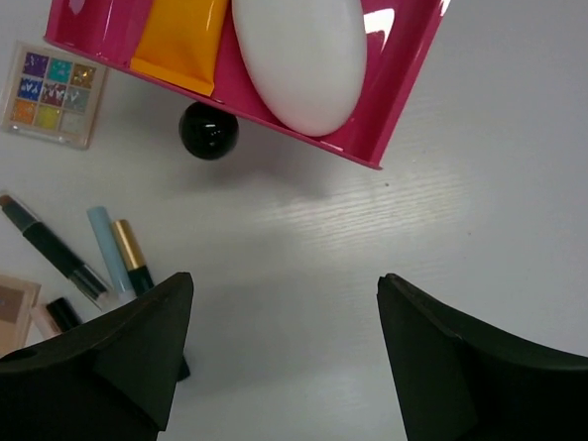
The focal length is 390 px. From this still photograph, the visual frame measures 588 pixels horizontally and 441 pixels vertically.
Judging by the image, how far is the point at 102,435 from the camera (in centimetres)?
7.7

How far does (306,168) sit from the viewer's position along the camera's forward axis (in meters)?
0.31

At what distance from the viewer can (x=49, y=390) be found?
60 millimetres

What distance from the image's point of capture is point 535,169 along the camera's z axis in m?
0.32

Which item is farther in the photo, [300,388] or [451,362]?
[300,388]

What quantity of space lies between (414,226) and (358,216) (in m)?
0.05

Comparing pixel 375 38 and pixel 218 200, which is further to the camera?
pixel 218 200

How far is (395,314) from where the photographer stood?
0.13 m

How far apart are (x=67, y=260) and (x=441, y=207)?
0.29 meters

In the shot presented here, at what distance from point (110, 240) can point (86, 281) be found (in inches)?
1.41

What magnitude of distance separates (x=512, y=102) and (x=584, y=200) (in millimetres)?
100

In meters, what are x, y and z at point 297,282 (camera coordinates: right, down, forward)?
(0.003, 0.049, 0.308)

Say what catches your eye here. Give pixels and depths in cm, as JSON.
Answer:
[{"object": "black pencil", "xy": [52, 243], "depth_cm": 29.5}, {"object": "pink drawer", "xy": [411, 46], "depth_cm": 18.4}, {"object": "multicolour palette", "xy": [50, 94], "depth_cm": 30.7}, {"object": "white oval puff", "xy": [299, 57], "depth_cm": 18.6}, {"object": "orange tube", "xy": [180, 33], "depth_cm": 19.8}, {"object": "pale-blue pencil", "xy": [108, 249], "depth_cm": 29.9}]

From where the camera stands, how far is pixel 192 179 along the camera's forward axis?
1.019 ft

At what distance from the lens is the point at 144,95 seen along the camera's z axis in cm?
31.3

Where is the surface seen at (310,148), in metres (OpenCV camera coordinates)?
(0.013, -0.058, 0.315)

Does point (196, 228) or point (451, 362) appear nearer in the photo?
point (451, 362)

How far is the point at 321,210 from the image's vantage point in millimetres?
312
